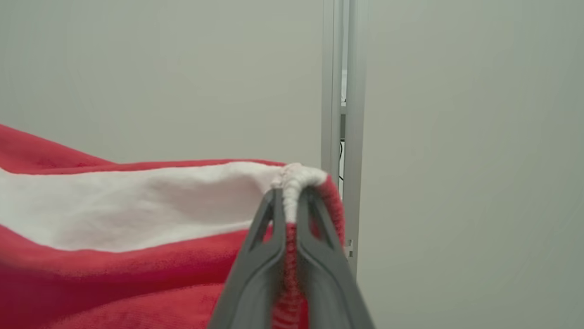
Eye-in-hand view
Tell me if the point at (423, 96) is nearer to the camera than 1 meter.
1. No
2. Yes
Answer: 2.
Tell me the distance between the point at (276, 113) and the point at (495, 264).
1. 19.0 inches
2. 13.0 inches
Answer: 1.
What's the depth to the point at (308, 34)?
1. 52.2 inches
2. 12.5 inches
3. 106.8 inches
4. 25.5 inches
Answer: 4.
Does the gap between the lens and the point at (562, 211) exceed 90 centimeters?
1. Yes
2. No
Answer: 2.
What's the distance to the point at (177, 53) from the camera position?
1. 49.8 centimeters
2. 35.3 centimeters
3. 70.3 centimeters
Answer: 3.
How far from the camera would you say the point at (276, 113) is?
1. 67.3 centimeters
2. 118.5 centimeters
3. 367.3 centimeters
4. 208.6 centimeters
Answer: 1.
